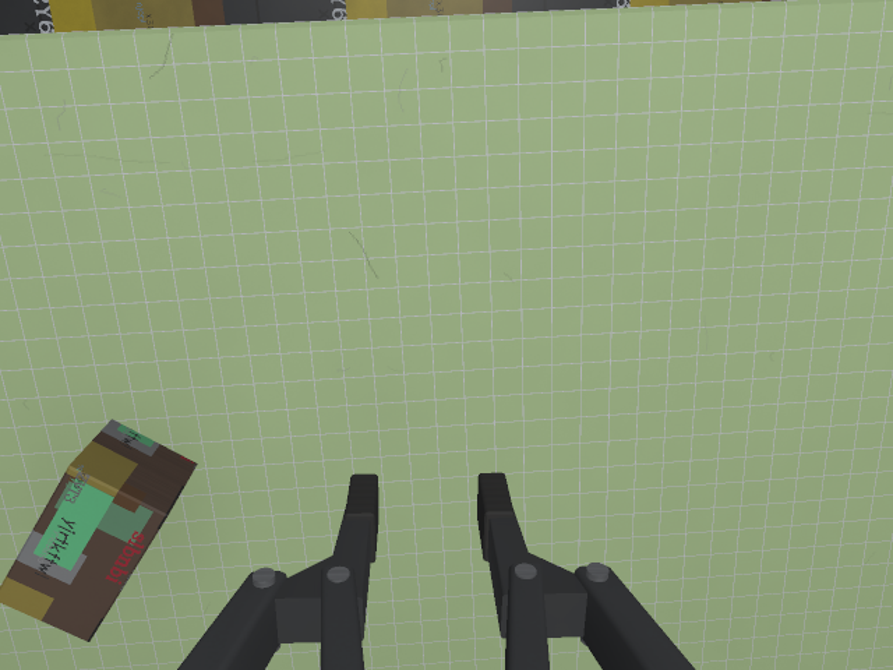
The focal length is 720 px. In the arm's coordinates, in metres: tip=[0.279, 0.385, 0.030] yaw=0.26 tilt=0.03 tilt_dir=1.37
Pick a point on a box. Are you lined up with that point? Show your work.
Box: at (95, 529)
Where the gripper would land: (419, 362)
Error right in the picture ~ -0.118 m
Error up in the picture ~ -0.048 m
Picture right, in the arm's axes = (cos(yaw), sin(yaw)) = (cos(0.26), sin(0.26)) = (0.966, 0.257)
Picture up, in the arm's axes = (-sin(yaw), cos(yaw)) = (-0.257, 0.966)
Move = error right * picture right + error up * picture up = -0.118 * (0.966, 0.257) + (-0.048) * (-0.257, 0.966) = (-0.102, -0.077) m
New position = tip + move = (0.279, 0.385) + (-0.102, -0.077) = (0.177, 0.308) m
Length of the move = sqrt((-0.102)**2 + (-0.077)**2) = 0.128 m
Lined up (within 0.02 m)? 0.128 >= 0.02, so no
